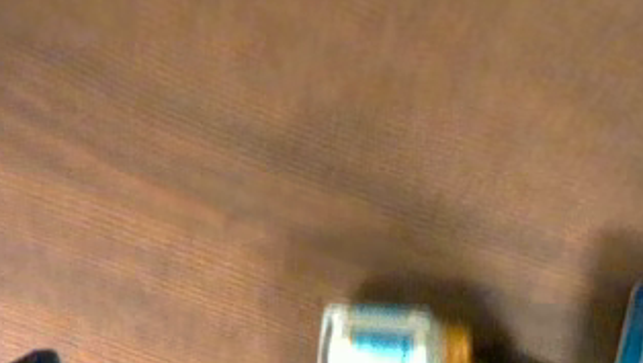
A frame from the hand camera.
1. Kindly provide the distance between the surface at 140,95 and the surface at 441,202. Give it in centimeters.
12.6 cm
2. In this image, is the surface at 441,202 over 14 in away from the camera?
no
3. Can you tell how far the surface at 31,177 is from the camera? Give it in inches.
10.5 in
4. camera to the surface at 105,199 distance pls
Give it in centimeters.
26.6 cm
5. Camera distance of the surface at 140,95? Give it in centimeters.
26.9 cm
